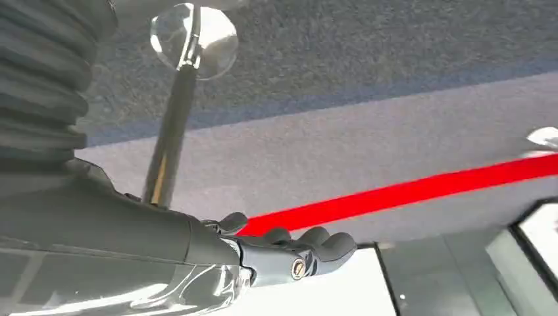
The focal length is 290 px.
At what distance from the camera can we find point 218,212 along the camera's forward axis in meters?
2.120

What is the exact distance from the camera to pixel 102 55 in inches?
44.69
